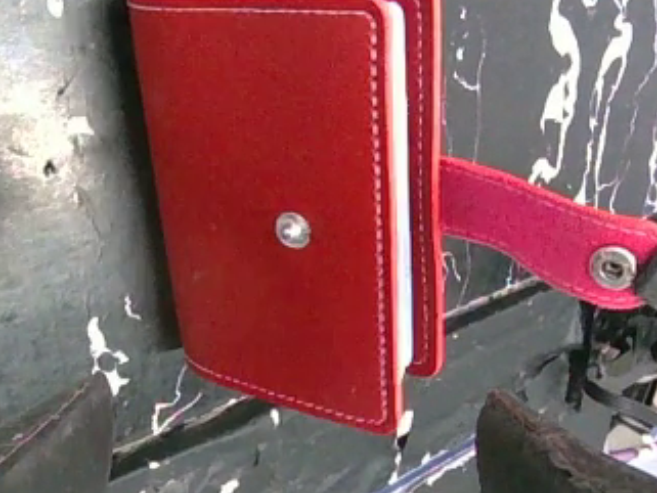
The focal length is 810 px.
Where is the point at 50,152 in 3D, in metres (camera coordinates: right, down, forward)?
(-0.068, -0.023, 0.196)

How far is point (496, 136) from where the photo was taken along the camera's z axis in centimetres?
31.8

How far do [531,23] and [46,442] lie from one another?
26.0 centimetres

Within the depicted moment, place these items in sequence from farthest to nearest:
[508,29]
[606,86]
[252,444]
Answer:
1. [606,86]
2. [508,29]
3. [252,444]

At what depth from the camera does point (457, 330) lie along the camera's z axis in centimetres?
34.2

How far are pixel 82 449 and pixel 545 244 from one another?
0.341 ft

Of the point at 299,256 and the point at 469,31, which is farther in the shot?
the point at 469,31

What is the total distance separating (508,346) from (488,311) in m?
0.030

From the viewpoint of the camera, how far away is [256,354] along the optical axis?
0.703 feet

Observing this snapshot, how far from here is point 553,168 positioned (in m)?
0.353

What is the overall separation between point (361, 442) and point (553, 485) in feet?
0.724

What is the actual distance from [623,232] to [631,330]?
0.945 feet

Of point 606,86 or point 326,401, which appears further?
point 606,86

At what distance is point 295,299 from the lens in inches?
7.85

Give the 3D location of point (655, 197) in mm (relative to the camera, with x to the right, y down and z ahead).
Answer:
(172, -25, 429)

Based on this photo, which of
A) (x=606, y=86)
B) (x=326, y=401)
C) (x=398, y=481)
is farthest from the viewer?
(x=606, y=86)

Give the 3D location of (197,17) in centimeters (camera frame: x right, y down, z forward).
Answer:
(-2.9, -5.0, 18.0)

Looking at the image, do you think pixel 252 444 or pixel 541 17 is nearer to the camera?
pixel 252 444

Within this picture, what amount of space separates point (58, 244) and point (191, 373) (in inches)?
2.51

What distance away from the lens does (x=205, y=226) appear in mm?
206

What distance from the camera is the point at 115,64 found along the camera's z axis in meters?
0.202

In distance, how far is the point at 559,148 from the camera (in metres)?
0.352

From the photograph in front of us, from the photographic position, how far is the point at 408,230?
19.3 centimetres
